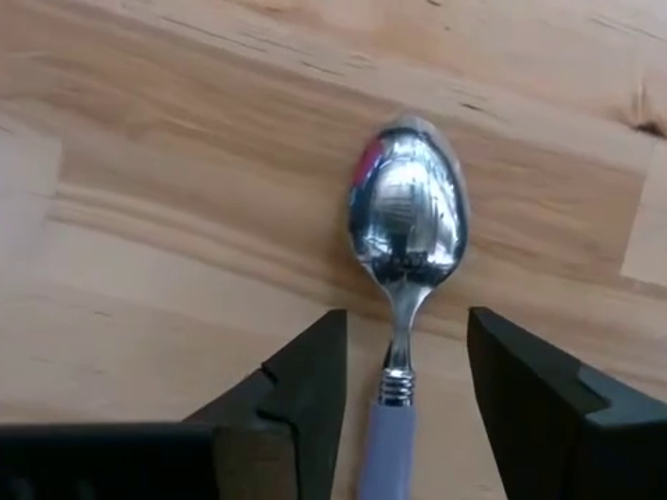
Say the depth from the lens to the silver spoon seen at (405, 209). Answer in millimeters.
123 mm.

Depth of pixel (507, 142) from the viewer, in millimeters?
135 mm.

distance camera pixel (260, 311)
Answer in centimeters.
13.6 cm.

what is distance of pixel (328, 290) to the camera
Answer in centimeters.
13.6 cm.

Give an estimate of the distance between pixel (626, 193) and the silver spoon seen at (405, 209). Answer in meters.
0.075 m.

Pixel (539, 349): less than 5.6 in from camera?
Yep.

